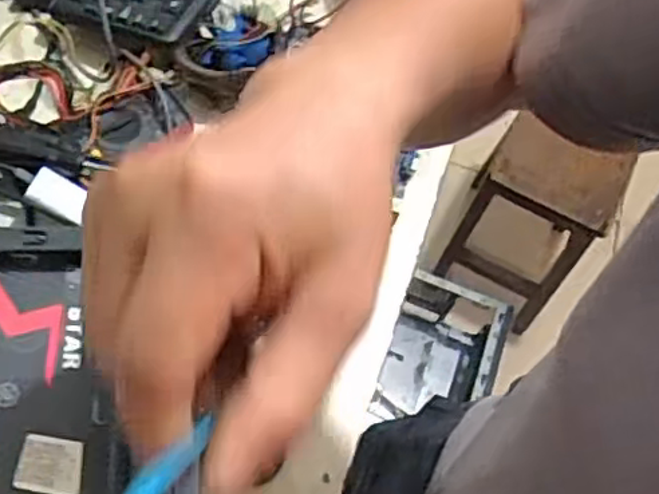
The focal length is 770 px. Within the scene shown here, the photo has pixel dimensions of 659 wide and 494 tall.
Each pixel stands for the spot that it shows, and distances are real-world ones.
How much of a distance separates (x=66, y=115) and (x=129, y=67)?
0.095m

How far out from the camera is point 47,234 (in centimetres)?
31.1

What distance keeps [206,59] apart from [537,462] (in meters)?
0.516

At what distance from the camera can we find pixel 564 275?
1.321 m

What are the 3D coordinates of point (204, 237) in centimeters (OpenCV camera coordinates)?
(-3.0, -0.2, 17.7)

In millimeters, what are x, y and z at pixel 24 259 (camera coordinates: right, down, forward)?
(-131, 5, 315)

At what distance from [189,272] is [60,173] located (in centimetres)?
54.9

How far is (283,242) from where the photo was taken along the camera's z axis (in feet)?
0.618

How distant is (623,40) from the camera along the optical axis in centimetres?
30.1

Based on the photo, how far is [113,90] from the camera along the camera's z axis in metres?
0.735

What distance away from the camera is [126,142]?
0.724m

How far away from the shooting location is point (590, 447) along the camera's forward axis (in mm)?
313

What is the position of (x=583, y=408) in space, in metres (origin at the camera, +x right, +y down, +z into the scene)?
(0.099, 0.064, 0.323)

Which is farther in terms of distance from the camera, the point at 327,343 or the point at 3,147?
the point at 3,147

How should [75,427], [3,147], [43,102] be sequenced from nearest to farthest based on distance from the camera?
[75,427] < [3,147] < [43,102]

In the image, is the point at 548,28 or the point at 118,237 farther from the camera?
the point at 548,28

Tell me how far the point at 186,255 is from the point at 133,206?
0.020m

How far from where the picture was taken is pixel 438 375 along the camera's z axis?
1.493 metres

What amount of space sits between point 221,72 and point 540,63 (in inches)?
18.18

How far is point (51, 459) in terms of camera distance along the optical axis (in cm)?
28.1

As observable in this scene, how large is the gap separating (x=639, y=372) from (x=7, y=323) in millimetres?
242

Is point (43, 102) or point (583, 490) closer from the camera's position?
point (583, 490)

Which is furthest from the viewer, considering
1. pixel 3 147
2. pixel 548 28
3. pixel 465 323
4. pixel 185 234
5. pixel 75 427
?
pixel 465 323
